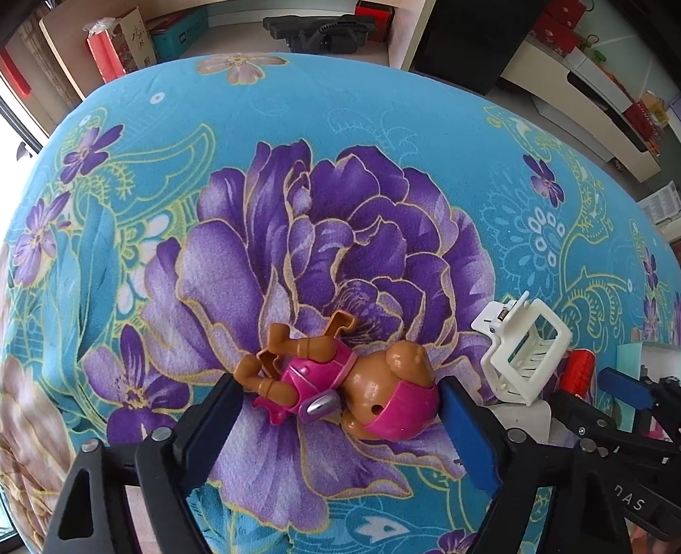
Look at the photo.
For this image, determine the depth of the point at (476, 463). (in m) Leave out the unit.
0.07
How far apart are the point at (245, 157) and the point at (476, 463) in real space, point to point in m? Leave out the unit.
0.18
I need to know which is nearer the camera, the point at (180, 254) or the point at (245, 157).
point at (180, 254)
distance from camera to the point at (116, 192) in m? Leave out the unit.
0.13
